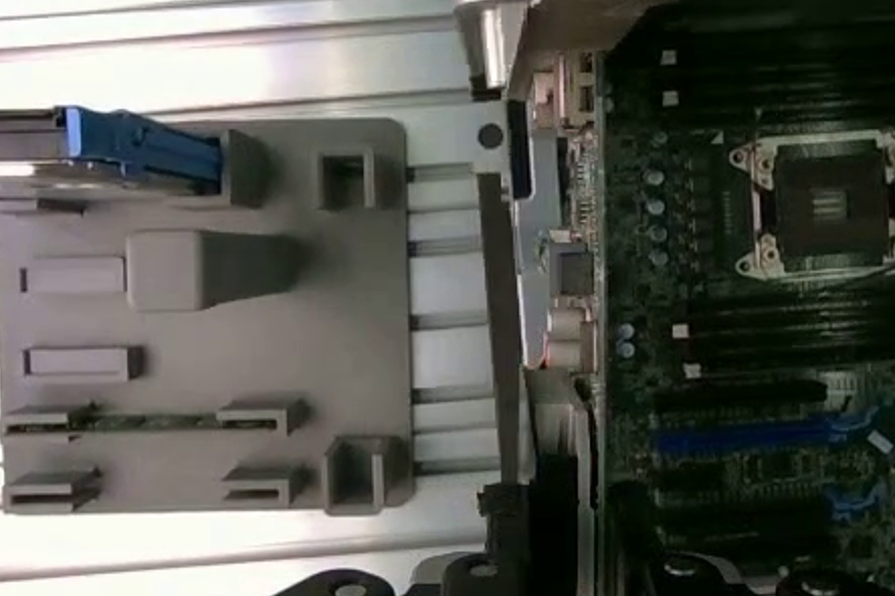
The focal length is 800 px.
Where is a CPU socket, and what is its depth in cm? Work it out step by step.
Location: (831, 199)
Opposite edges: (820, 137), (828, 276)
Size in pixels = √((828 − 820)² + (276 − 137)²) = 139 px
Actual size ≈ 7.2 cm
Depth = focal length × actual size / size in pixels = 800 × 7.2 / 139 = 41.4 cm
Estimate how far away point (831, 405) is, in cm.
41.4
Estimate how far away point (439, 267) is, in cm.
43.0
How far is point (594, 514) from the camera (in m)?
0.142
